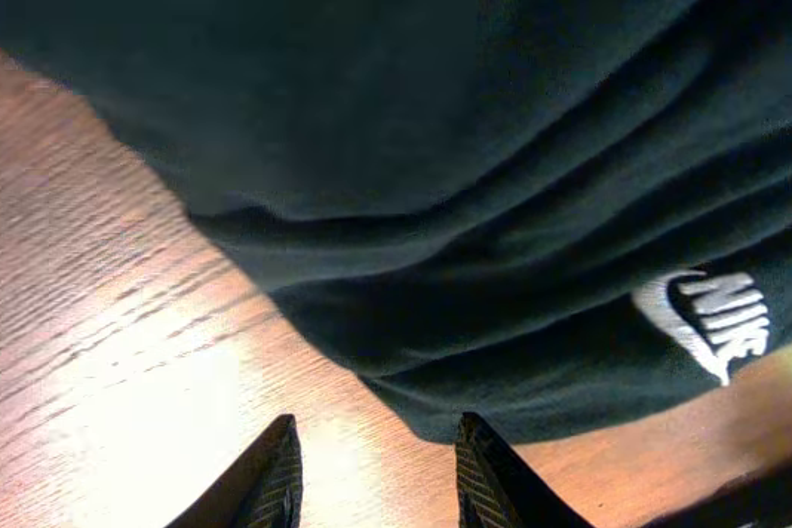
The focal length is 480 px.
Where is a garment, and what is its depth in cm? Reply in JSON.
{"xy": [456, 165], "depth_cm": 8.6}
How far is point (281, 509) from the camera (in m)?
0.079
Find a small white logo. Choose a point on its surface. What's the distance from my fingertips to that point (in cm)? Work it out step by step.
Where the fingertips would meet: pixel (378, 438), depth ≈ 9.5 cm
Small white logo: pixel (728, 309), depth ≈ 11.1 cm
Forward = object depth − fingertip depth = 11.1 − 9.5 = 1.6 cm
Right of the fingertips ≈ 8.2 cm
Down from the fingertips ≈ -2.4 cm
Distance = √(forward² + right² + down²) = √(1.6² + 8.2² + (-2.4)²) = 8.7 cm
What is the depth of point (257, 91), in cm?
7.6
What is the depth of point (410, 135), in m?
0.082
